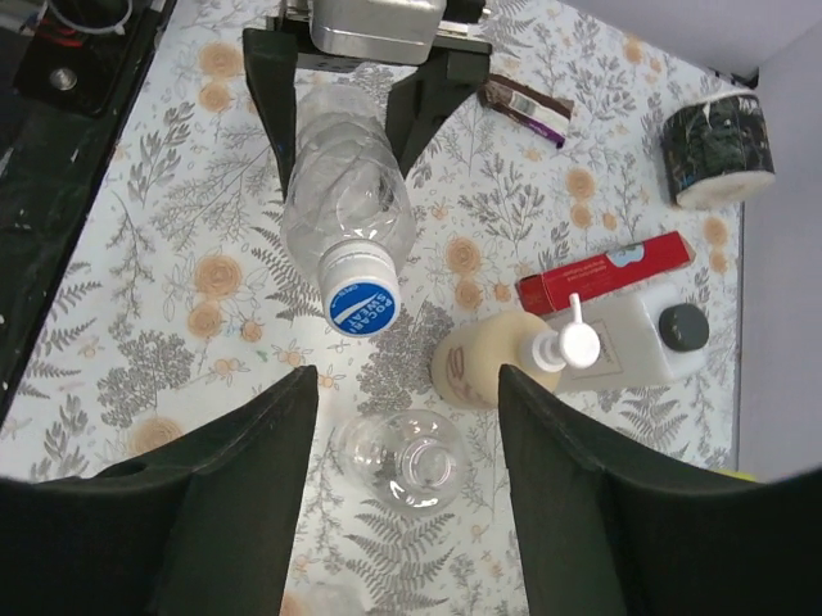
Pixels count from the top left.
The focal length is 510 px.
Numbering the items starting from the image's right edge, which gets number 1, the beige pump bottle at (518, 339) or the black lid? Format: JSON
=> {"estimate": "the black lid"}
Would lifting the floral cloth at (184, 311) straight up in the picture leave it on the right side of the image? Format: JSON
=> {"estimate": "no"}
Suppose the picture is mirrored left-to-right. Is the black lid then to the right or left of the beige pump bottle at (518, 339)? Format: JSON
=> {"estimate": "left"}
